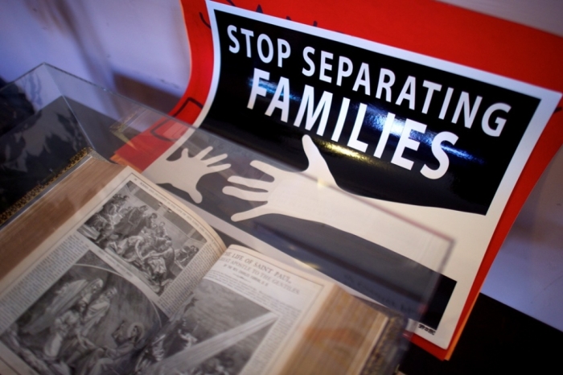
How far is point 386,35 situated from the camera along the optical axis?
0.54 metres

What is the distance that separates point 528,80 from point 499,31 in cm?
7

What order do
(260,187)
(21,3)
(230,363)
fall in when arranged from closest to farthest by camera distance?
1. (230,363)
2. (260,187)
3. (21,3)

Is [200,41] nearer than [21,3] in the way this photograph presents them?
Yes

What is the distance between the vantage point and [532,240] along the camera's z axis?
670mm

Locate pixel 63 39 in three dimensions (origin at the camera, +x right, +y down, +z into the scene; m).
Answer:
(-0.58, -0.39, 1.02)

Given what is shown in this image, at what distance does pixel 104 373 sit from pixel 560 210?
689 millimetres

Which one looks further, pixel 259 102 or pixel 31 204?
pixel 259 102

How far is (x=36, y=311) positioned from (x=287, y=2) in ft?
1.83

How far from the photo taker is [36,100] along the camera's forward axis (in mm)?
784

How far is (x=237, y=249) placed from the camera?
54 cm

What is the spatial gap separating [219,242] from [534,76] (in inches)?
18.6

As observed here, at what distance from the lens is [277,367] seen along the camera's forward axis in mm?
423

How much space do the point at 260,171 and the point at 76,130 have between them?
42cm

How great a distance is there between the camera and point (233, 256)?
0.53 m

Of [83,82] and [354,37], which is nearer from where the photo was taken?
[354,37]

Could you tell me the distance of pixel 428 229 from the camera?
59 cm

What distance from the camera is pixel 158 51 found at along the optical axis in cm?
86

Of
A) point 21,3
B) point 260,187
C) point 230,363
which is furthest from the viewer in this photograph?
point 21,3

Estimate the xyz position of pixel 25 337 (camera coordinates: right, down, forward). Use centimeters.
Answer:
(-32, 19, 47)

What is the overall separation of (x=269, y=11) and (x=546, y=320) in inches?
32.0

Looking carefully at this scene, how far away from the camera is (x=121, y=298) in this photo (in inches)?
20.1

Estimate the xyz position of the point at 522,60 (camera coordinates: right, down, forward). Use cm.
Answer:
(29, -15, 47)
